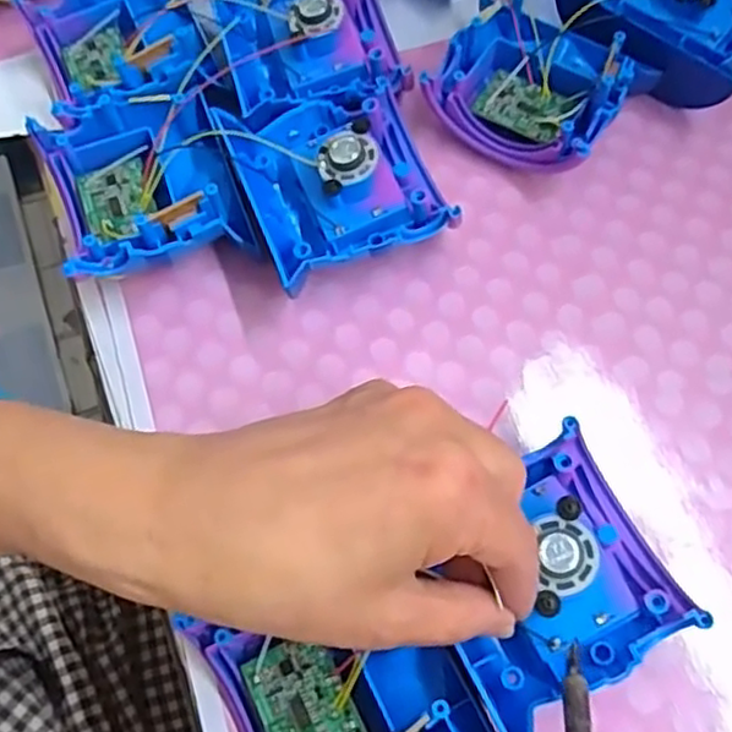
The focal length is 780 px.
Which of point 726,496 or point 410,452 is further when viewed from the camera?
point 726,496

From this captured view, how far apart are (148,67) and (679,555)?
11.87 inches

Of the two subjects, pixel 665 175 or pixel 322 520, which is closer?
pixel 322 520

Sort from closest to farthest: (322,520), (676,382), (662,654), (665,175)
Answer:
(322,520) < (662,654) < (676,382) < (665,175)

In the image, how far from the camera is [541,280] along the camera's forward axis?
34.9 centimetres

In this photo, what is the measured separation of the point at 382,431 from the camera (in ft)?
0.695

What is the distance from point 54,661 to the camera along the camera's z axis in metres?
0.418

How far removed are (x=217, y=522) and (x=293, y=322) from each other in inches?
5.86

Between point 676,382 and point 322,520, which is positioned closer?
point 322,520

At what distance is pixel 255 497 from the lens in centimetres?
20.5

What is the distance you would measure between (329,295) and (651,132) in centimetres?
18.1

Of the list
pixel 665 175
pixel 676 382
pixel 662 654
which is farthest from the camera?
pixel 665 175

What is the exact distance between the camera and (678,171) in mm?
371

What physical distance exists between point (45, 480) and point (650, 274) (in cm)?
26.3

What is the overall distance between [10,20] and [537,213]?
0.293 meters

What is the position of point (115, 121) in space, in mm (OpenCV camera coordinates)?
(-111, -109, 345)

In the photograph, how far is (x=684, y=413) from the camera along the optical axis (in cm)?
32.5

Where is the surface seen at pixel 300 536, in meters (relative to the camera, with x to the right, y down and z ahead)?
(-0.017, 0.044, 0.200)

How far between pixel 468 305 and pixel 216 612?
0.609ft

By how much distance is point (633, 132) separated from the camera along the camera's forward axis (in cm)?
38.3

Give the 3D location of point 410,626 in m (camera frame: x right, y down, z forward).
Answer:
(0.013, 0.073, 0.221)

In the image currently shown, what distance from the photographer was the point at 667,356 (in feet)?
1.096

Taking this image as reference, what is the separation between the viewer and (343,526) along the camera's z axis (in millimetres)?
201
